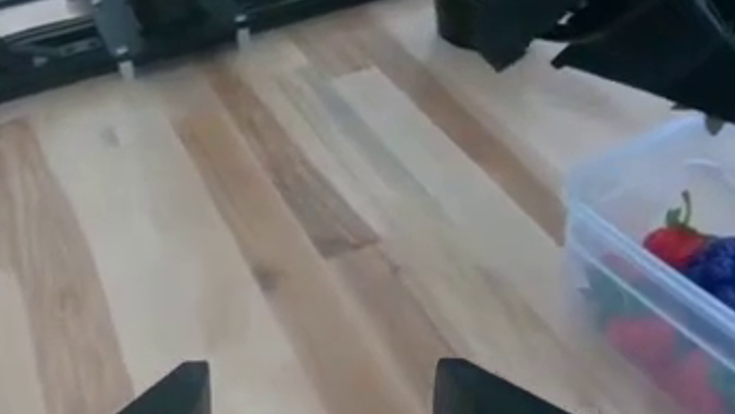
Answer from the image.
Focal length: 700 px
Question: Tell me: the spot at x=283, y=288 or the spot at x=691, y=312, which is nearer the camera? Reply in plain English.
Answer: Checking the spot at x=283, y=288 against the spot at x=691, y=312, the one with less depth is the spot at x=691, y=312.

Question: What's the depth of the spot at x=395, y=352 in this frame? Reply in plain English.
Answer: Measured from the camera, the spot at x=395, y=352 is 37 cm away.

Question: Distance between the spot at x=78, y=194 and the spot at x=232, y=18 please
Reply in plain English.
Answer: The distance separating the spot at x=78, y=194 and the spot at x=232, y=18 is roughly 23 cm.

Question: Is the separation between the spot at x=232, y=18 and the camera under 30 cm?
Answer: No.

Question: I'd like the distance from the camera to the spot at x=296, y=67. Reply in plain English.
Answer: In camera coordinates, the spot at x=296, y=67 has a depth of 60 cm.

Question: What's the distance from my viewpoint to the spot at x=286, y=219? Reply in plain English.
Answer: The photo places the spot at x=286, y=219 at a depth of 45 cm.

